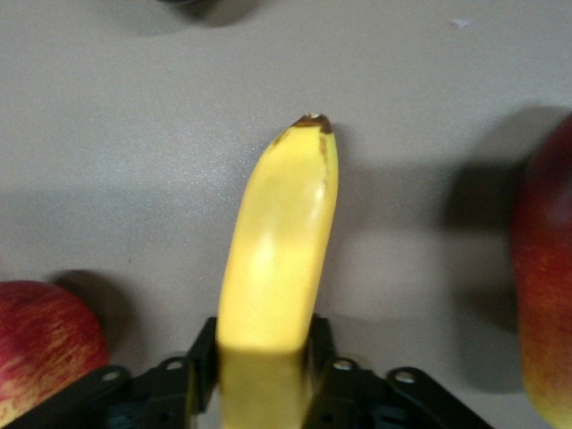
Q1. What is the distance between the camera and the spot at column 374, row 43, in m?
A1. 0.15 m.

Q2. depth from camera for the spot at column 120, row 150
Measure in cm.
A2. 17 cm.

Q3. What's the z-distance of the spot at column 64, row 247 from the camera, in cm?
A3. 17 cm.

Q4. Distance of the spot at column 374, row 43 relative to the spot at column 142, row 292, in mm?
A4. 157 mm.

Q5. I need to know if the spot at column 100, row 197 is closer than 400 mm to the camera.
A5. Yes.

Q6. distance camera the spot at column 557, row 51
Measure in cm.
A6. 14 cm.

